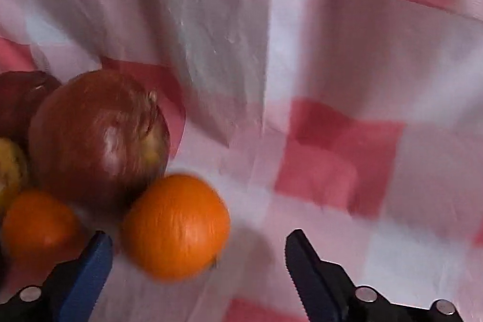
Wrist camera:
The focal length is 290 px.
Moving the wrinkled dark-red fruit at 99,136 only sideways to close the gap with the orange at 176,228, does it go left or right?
right
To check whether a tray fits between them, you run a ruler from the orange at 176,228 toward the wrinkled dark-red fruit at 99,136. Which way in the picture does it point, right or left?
left
